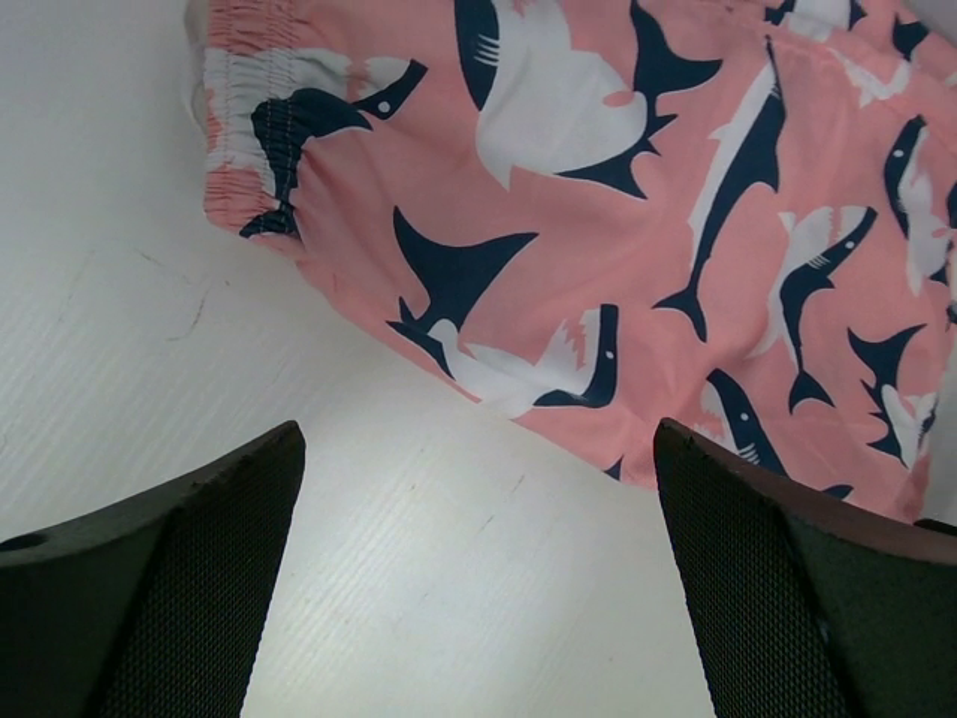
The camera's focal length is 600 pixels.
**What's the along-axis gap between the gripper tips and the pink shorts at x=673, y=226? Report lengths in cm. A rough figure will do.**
12

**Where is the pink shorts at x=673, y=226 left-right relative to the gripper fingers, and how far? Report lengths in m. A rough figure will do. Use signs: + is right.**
0.08

